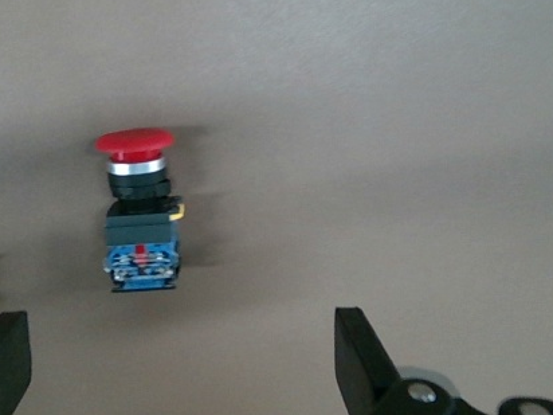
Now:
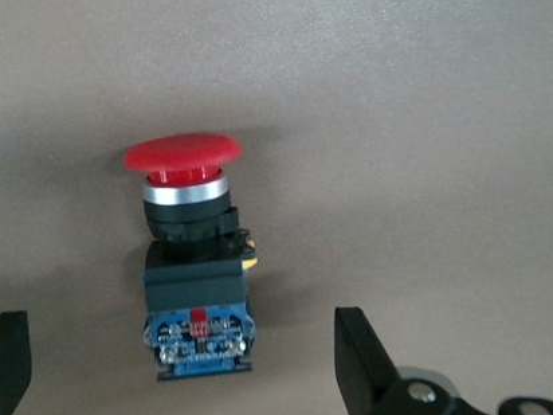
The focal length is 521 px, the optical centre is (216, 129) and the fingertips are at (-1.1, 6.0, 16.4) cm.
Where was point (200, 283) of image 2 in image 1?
[142, 228]
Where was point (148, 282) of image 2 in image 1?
[107, 226]
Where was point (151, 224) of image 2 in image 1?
[111, 188]
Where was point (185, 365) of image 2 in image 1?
[131, 283]
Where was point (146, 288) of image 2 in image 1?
[106, 230]
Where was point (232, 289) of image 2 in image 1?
[164, 233]
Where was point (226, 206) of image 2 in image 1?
[161, 178]
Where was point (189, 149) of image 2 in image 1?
[139, 139]
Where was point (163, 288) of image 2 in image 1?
[117, 230]
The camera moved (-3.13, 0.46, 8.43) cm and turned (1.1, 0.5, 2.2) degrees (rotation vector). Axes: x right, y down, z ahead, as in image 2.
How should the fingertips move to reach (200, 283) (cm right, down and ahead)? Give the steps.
Same point in image 1: (142, 228)
Lens distortion: small
With the camera's turn undone = (142, 228) rotated by (-1.1, -0.5, -2.2) degrees = (141, 241)
Parallax in x = 141 − 200 = -59 px
Pixels from centre = 141 − 216 = -75 px
Depth = (focal length × move right − pixels from centre × move ahead) ÷ parallax = (521 × (-3.13) − (-75) × 8.43) ÷ (-59) = (-1630.73 − (-632.25)) ÷ (-59) = -998.48 ÷ (-59) = 16.9 cm
Right of the camera = (x − centre x) × depth ÷ focal length = (200 − 216) × 16.9 ÷ 521 = -0.5 cm
Down from the camera = (y − centre y) × depth ÷ focal length = (283 − 129) × 16.9 ÷ 521 = 5.0 cm
Offset = (right, down, depth) − fingertips = (-0.5, 5.0, 16.9) − (-1.1, 6.0, 16.4) = (0.6, -1.0, 0.5) cm
Is that point where the fingertips would close? maybe
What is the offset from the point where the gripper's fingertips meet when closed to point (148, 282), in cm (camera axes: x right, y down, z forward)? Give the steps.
Same point in image 1: (107, 226)
Lens distortion: small
With the camera's turn undone = (107, 226) rotated by (-1.1, -0.5, -2.2) degrees = (106, 241)
Parallax in x = 106 − 148 = -42 px
Pixels from centre = 106 − 216 = -110 px
Depth = (focal length × move right − pixels from centre × move ahead) ÷ parallax = (521 × (-3.13) − (-110) × 8.43) ÷ (-42) = (-1630.73 − (-927.3)) ÷ (-42) = -703.43 ÷ (-42) = 16.7 cm
Right of the camera = (x − centre x) × depth ÷ focal length = (148 − 216) × 16.7 ÷ 521 = -2.2 cm
Down from the camera = (y − centre y) × depth ÷ focal length = (282 − 129) × 16.7 ÷ 521 = 4.9 cm
Offset = (right, down, depth) − fingertips = (-2.2, 4.9, 16.7) − (-1.1, 6.0, 16.4) = (-1.1, -1.1, 0.3) cm
Is that point where the fingertips would close? maybe
